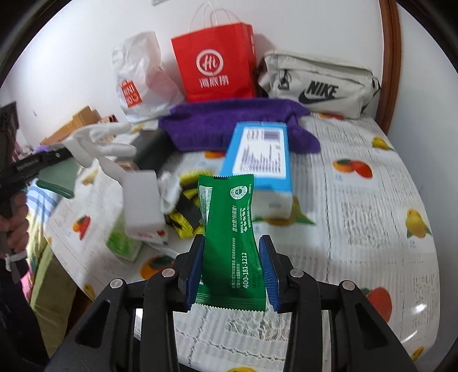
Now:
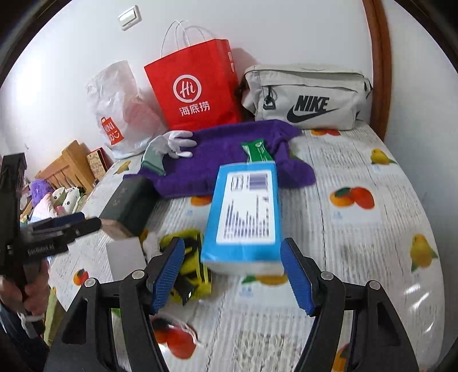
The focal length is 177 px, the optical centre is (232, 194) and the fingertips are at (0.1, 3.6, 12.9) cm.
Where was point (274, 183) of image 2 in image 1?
[285, 139]
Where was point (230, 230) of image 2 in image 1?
[246, 165]
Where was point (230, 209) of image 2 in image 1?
[246, 151]
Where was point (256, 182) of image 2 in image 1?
[270, 135]
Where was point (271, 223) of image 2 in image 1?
[282, 164]
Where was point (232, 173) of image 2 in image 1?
[248, 127]
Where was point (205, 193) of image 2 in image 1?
[220, 148]
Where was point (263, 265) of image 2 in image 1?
[273, 199]
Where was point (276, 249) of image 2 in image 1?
[286, 184]
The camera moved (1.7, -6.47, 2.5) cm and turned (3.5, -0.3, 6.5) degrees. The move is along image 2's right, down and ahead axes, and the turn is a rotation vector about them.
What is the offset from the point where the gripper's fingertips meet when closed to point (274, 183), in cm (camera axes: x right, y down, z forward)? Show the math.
Same point in image 1: (285, 139)
Lens distortion: too large to triangulate
Depth ~ 23.1 cm
Right of the camera = (x - centre x) * depth / focal length = (274 - 232) * 23.1 / 177 = 5.5 cm
Down from the camera = (y - centre y) * depth / focal length = (183 - 194) * 23.1 / 177 = -1.4 cm
Offset = (right, down, depth) - fingertips = (5.5, -1.4, 23.1) - (0.1, 3.6, 12.9) = (5.4, -5.0, 10.2) cm
Between the fingers? no
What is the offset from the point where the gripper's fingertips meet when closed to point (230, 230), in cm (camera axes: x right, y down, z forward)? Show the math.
Same point in image 1: (246, 165)
Lens distortion: small
Without the rotation = (246, 165) rotated by (-3.5, 0.3, -6.5) degrees = (244, 175)
Disparity in y = 175 - 230 = -55 px
Pixels from centre = 175 - 194 = -19 px
Depth = (focal length * move down - pixels from centre * move ahead) / disparity = (177 * (-6.47) - (-19) * 2.5) / (-55) = (-1145.19 - (-47.5)) / (-55) = -1097.69 / (-55) = 20.0 cm
Right of the camera = (x - centre x) * depth / focal length = (230 - 232) * 20.0 / 177 = -0.2 cm
Down from the camera = (y - centre y) * depth / focal length = (230 - 194) * 20.0 / 177 = 4.1 cm
Offset = (right, down, depth) - fingertips = (-0.2, 4.1, 20.0) - (0.1, 3.6, 12.9) = (-0.3, 0.5, 7.1) cm
Between the fingers? no
